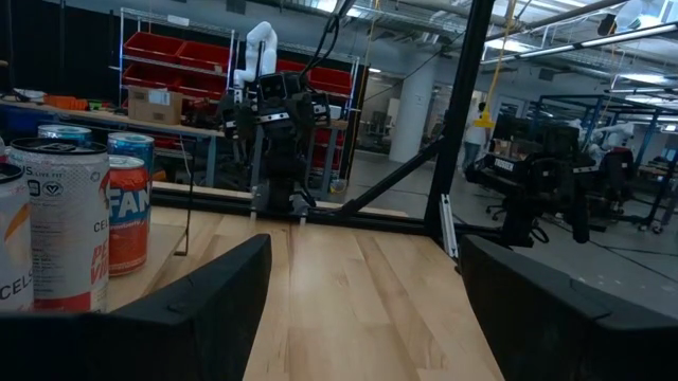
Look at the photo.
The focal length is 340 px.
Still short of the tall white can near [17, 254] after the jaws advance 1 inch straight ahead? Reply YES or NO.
YES
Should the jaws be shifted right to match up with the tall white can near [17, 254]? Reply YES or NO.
NO
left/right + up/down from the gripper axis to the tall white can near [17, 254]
left: 180 mm; down: 35 mm
